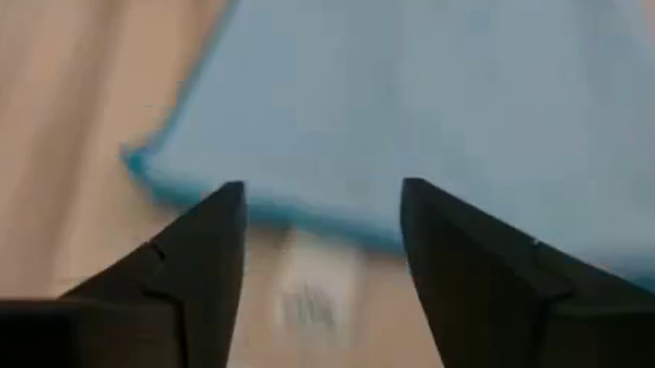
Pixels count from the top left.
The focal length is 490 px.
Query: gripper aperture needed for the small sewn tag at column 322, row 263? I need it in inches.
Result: 1.0
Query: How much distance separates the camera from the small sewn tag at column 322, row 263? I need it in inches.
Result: 6.4
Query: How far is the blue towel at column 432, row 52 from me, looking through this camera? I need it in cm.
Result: 22.6
